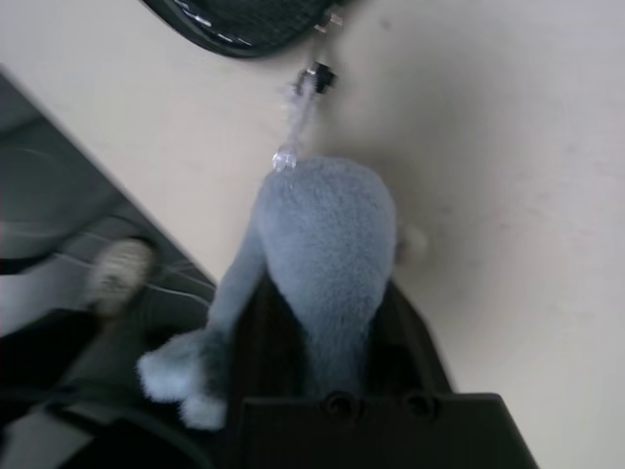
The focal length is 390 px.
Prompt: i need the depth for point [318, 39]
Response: 16.6 centimeters

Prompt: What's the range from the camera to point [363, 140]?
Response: 18.1 centimeters

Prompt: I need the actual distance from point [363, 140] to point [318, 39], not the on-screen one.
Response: 4.8 centimeters

